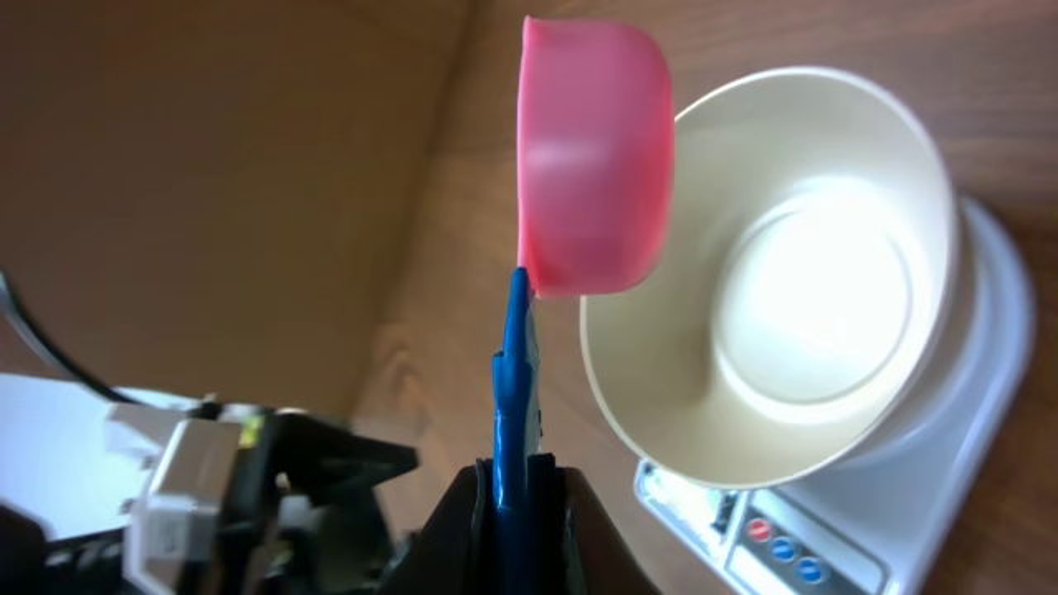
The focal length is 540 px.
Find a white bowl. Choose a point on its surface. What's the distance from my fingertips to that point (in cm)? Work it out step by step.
Where the fingertips would meet: at (522, 493), depth ≈ 9.5 cm
White bowl: at (754, 354), depth ≈ 26.7 cm
Ahead = object depth - fingertip depth = 26.7 - 9.5 = 17.2 cm
Right of the fingertips ≈ 11.6 cm
Down from the fingertips ≈ -0.6 cm
Straight-line distance = √(ahead² + right² + down²) = √(17.2² + 11.6² + (-0.6)²) = 20.8 cm
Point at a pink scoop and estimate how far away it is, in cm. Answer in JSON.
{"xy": [597, 129], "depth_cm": 10.8}
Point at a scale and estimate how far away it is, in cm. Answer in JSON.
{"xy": [835, 534], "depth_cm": 23.2}
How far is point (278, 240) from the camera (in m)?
0.873
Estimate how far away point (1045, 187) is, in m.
0.212
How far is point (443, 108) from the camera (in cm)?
87.8
